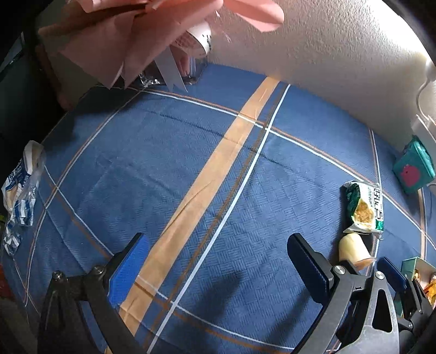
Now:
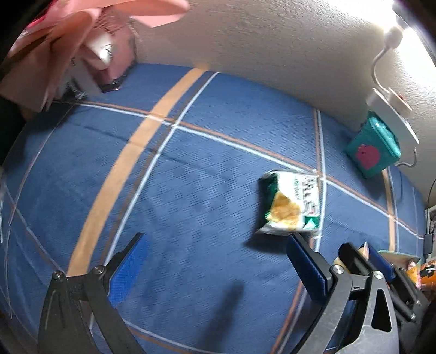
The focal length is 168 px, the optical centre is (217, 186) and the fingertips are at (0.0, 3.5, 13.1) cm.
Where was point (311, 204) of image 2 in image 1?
[379, 211]
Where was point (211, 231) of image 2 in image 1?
[308, 230]
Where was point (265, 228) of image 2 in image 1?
[351, 228]
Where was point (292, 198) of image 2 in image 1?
[368, 204]
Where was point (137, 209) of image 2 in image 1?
[240, 206]
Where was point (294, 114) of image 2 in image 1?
[355, 132]
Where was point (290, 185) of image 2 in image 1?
[366, 194]
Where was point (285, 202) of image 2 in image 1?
[364, 207]
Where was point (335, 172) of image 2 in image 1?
[387, 187]
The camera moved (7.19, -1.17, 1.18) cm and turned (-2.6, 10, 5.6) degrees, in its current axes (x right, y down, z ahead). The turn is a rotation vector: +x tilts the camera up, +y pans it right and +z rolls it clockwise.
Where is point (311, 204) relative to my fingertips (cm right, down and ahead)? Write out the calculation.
In image 1: (379, 211)
Lens distortion: too large to triangulate
Estimated depth ≈ 13.8 cm
Right of the camera ≈ 8.8 cm
Down from the camera ≈ 1.7 cm
Offset = (right, down, depth) − fingertips = (8.8, 1.7, 13.8) − (0.0, 3.5, 13.1) = (8.8, -1.8, 0.7) cm
Between the fingers? no
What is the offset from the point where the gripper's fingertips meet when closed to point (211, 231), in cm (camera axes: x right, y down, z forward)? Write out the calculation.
In image 1: (308, 230)
Lens distortion: too large to triangulate
Estimated depth ≈ 14.5 cm
Right of the camera = (x − centre x) × depth / focal length = (211 − 217) × 14.5 / 168 = -0.5 cm
Down from the camera = (y − centre y) × depth / focal length = (231 − 186) × 14.5 / 168 = 3.9 cm
Offset = (right, down, depth) − fingertips = (-0.5, 3.9, 14.5) − (0.0, 3.5, 13.1) = (-0.5, 0.4, 1.4) cm
Between the fingers? maybe
